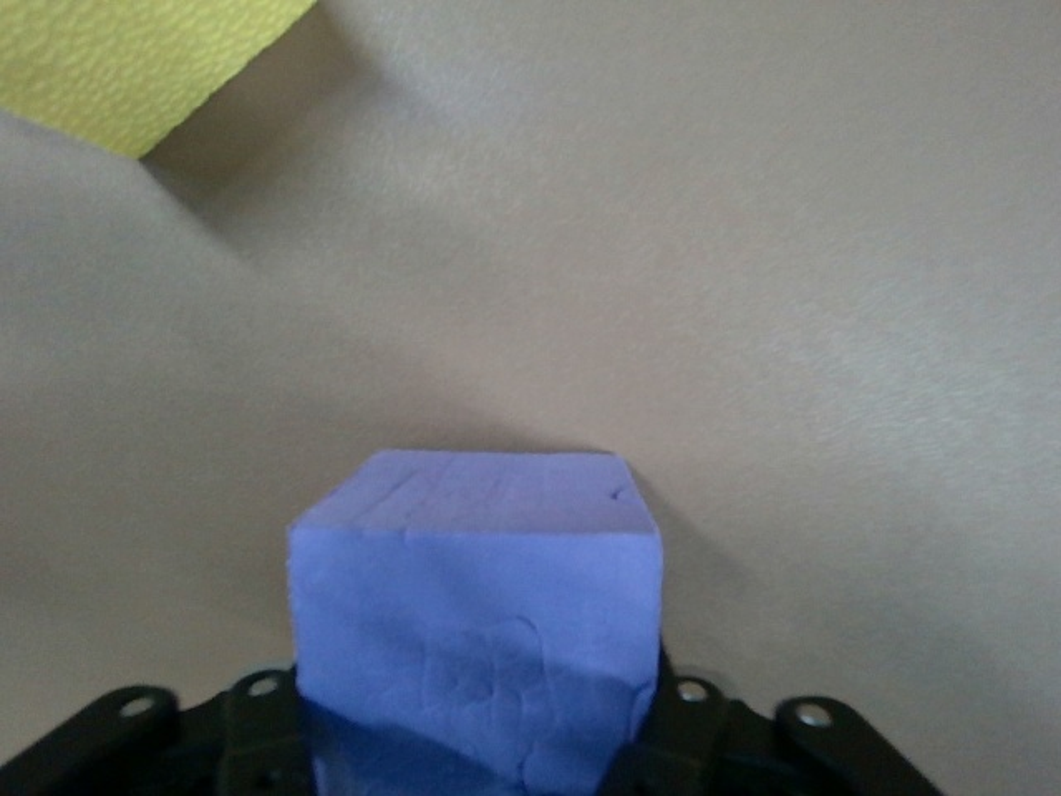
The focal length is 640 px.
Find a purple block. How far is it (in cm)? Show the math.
Location: (476, 589)
Opposite edges: (294, 619), (659, 626)
Size in pixels = sqrt((659 - 294)**2 + (626 - 619)**2) = 365 px
Real size ~ 5.9 cm
Distance = focal length * real size / size in pixels = 640 * 5.9 / 365 = 10.3 cm
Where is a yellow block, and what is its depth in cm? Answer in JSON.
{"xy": [111, 73], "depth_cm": 12.8}
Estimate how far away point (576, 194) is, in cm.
15.1
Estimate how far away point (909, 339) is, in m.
0.151
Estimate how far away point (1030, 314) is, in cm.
14.9
